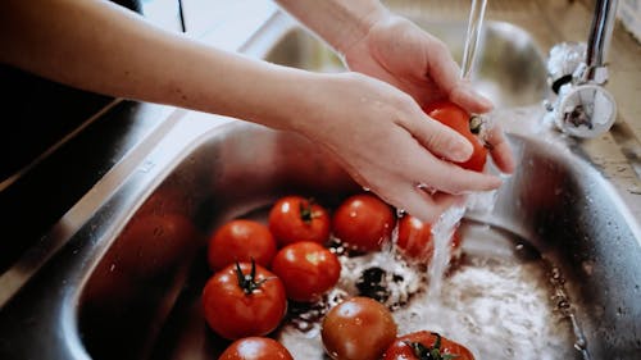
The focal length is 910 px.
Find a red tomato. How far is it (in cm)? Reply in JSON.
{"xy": [426, 347], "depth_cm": 73.0}
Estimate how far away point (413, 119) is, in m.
0.671
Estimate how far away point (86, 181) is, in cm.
79.1
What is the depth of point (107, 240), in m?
0.743
